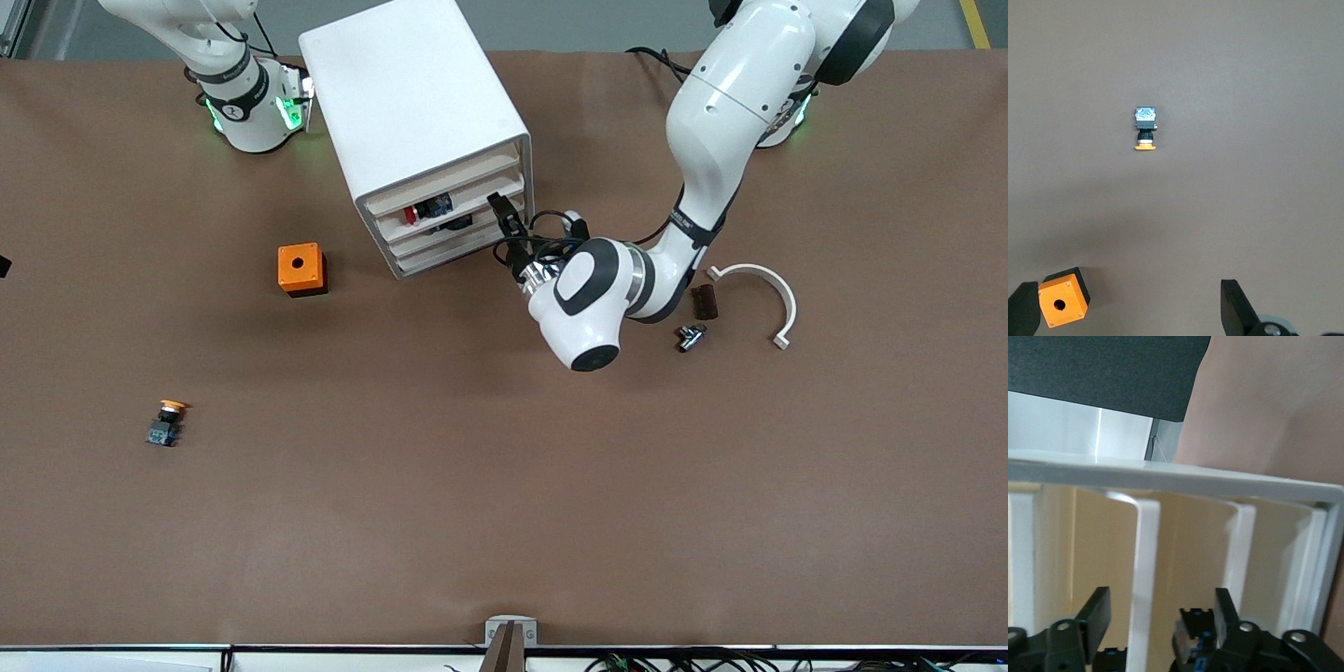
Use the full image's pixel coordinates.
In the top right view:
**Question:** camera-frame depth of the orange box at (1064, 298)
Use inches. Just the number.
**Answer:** 21.5

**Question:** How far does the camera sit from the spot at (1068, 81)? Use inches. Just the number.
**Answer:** 22.2

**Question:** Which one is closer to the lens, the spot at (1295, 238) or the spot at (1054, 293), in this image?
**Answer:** spot at (1054, 293)

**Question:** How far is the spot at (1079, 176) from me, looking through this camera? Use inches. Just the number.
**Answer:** 23.1

